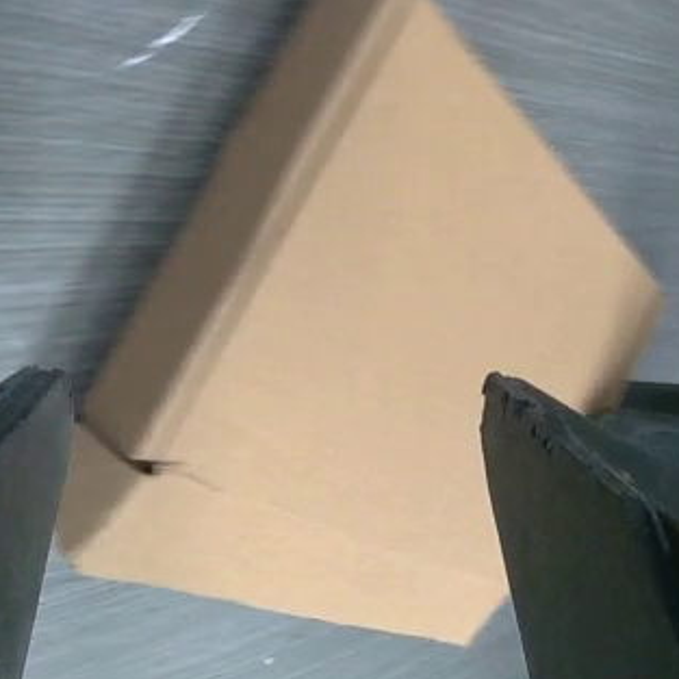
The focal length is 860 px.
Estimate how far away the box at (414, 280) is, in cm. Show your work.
True size ~ 15.7 cm
Opposite edges: (238, 600), (512, 105)
Size in the image = sqrt((512 - 238)**2 + (600 - 105)**2) = 566 px
Depth = focal length * true size / size in the image = 860 * 15.7 / 566 = 23.9 cm
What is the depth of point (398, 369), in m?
0.24
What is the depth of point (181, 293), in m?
0.21
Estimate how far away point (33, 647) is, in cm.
23.0
